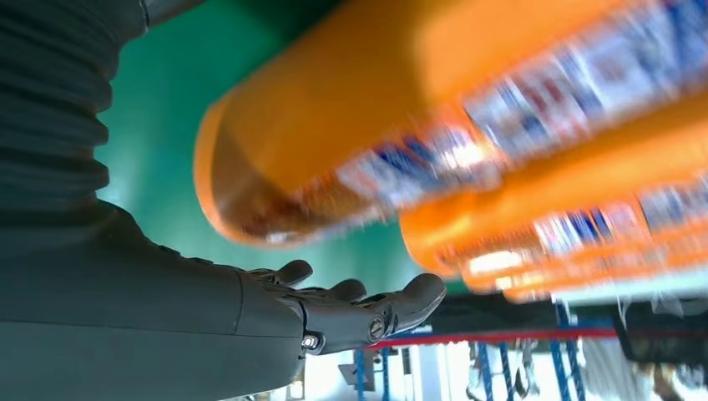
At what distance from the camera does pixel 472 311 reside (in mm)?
750

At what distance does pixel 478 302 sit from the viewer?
751 mm

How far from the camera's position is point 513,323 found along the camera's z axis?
0.721m

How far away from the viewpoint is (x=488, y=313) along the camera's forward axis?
736 mm
